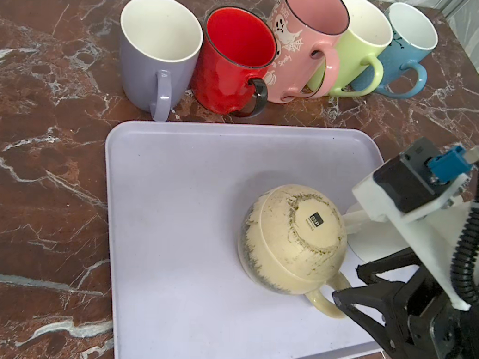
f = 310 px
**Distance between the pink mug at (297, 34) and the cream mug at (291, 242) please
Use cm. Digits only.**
23

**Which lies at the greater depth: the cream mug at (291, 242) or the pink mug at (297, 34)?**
pink mug

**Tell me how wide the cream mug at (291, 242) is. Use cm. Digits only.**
9

